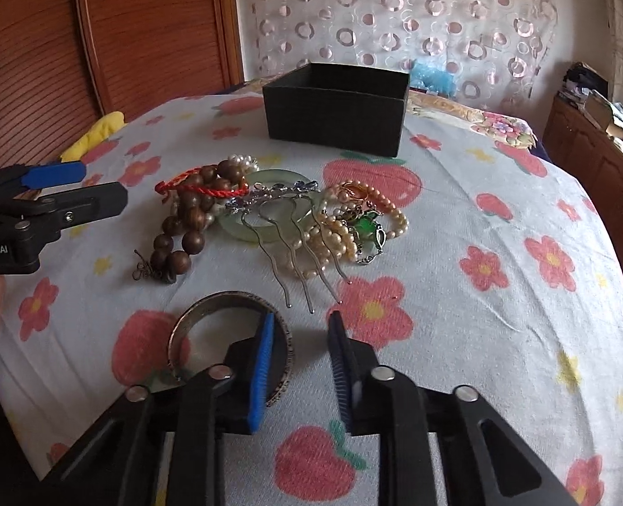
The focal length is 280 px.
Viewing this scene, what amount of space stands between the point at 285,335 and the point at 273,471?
0.203 ft

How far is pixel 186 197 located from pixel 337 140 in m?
0.147

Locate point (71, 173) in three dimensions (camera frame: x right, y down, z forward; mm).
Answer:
(-195, -65, 156)

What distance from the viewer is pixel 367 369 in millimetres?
81

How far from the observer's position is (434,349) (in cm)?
12.1

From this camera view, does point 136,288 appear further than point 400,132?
No

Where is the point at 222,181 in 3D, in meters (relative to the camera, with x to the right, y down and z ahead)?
(-0.058, -0.047, 0.171)

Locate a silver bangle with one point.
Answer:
(193, 317)

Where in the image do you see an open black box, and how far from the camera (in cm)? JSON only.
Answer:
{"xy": [334, 110], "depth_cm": 21.7}

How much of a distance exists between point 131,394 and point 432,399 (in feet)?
0.294

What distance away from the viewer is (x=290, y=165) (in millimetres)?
227

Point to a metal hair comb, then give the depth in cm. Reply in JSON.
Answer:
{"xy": [296, 264], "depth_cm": 15.6}

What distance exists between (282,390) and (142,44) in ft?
3.759

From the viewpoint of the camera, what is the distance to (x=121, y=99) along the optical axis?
687 mm

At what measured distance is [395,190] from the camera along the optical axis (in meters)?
0.202

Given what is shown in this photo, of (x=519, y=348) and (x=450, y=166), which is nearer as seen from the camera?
(x=519, y=348)

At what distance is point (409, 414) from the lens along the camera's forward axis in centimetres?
5.9

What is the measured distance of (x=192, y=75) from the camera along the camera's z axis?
95.8 centimetres

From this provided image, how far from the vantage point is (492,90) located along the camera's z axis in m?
1.409

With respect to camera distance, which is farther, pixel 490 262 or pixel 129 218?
pixel 129 218
